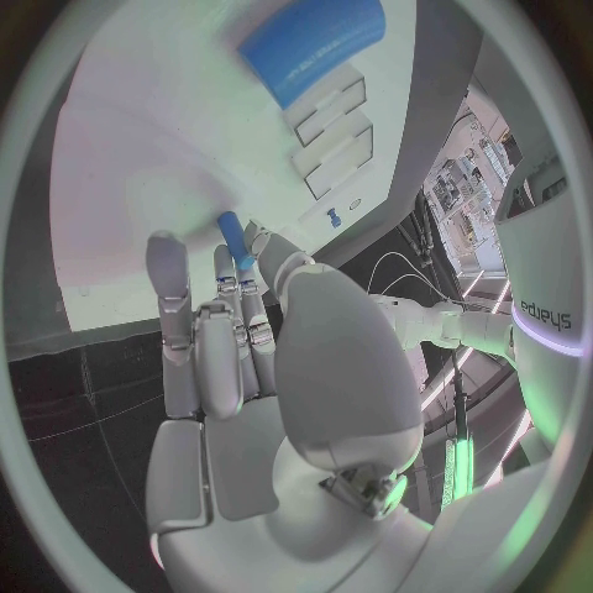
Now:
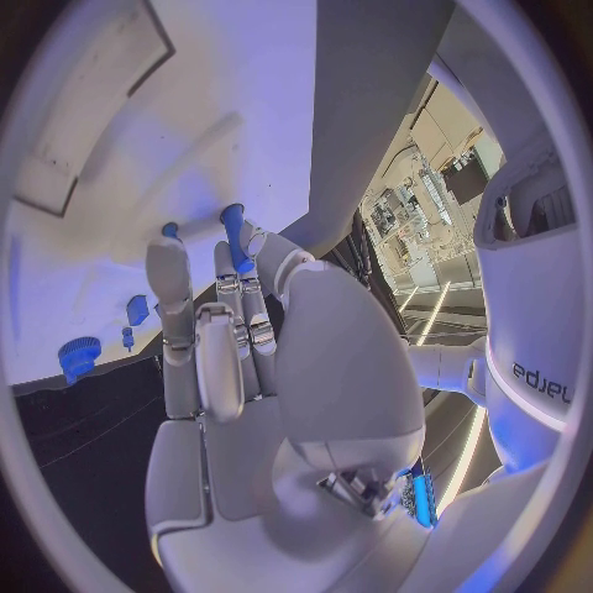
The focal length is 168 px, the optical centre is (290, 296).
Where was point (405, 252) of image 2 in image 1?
[470, 230]
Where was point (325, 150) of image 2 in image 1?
[399, 166]
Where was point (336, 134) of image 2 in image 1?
[406, 157]
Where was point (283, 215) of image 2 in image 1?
[372, 202]
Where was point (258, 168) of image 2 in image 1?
[369, 182]
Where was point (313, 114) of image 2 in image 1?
[396, 154]
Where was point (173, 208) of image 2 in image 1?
[333, 201]
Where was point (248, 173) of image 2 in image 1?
[364, 184]
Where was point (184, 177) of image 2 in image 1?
[343, 188]
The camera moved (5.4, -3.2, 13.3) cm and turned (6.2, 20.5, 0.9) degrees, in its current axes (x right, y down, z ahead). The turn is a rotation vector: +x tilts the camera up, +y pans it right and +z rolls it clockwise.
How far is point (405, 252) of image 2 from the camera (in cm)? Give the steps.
Match in image 1: (470, 230)
Lens distortion: too large to triangulate
Depth by eye ≈ 326.6 cm
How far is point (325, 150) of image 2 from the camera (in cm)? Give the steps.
Match in image 1: (399, 166)
Lens distortion: too large to triangulate
Depth by eye ≈ 13.4 cm
